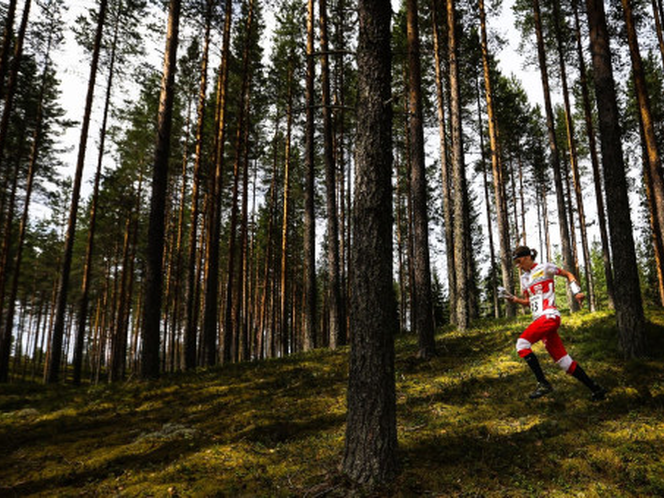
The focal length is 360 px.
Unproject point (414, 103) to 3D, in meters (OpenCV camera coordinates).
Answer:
(2.24, -3.92, 9.61)

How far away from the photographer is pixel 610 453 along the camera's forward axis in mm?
4009

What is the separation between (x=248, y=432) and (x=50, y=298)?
43.8m

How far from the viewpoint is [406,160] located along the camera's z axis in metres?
24.1

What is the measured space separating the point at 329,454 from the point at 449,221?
11472 millimetres

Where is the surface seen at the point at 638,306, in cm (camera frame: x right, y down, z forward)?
(645, 122, 706)

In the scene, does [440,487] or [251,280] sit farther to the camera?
[251,280]

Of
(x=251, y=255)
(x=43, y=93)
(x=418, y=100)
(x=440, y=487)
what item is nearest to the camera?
(x=440, y=487)

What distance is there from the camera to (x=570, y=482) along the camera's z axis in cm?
356

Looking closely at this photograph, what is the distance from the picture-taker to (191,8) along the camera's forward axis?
43.6 ft

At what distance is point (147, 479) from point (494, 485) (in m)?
4.12

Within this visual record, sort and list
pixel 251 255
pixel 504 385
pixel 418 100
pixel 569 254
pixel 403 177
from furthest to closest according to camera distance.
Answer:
pixel 251 255, pixel 403 177, pixel 569 254, pixel 418 100, pixel 504 385

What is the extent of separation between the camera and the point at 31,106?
64.2ft

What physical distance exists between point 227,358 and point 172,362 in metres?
14.0

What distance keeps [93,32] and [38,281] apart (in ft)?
90.5

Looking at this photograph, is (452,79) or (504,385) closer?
(504,385)

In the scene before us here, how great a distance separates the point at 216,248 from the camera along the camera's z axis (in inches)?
571

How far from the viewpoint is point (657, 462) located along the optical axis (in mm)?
3732

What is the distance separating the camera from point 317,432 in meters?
5.91

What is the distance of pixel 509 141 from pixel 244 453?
26384mm

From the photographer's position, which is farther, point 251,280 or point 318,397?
point 251,280

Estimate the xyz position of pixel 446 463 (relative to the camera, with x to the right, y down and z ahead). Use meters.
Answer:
(1.38, 2.55, 4.22)

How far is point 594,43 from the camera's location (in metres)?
8.04
